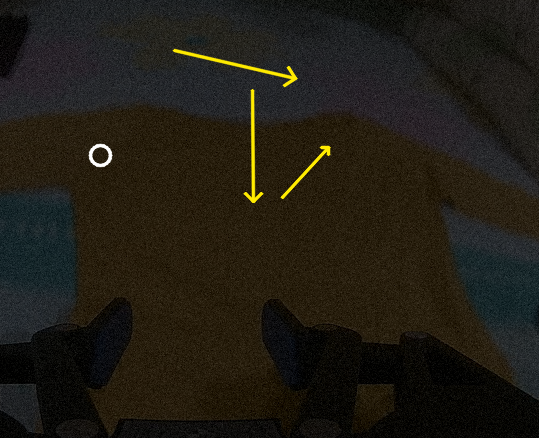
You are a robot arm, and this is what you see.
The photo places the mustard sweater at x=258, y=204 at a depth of 405mm.
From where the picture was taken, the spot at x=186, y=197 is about 390mm away.
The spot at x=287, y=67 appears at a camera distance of 657mm.
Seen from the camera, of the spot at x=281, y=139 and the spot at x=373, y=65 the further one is the spot at x=373, y=65.
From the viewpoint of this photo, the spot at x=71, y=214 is 343mm away.
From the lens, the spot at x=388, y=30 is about 968mm away.
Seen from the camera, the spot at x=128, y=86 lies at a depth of 523mm.
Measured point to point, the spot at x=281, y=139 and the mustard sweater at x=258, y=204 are 123mm apart.
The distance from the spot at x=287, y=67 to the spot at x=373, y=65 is 209mm.
